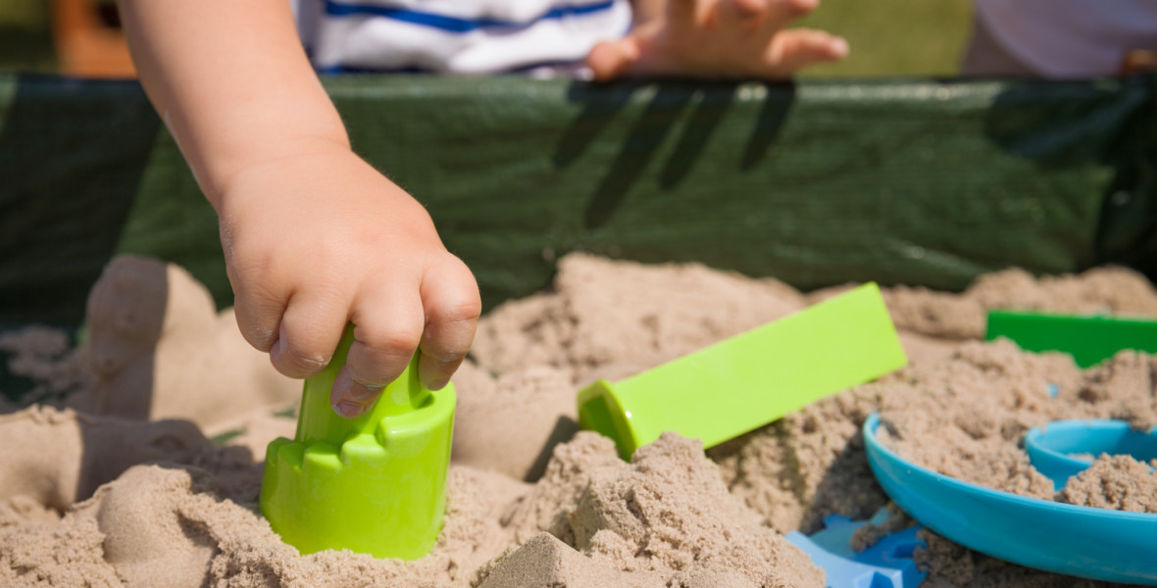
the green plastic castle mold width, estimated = 5.4 centimetres
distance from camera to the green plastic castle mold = 29.7 centimetres
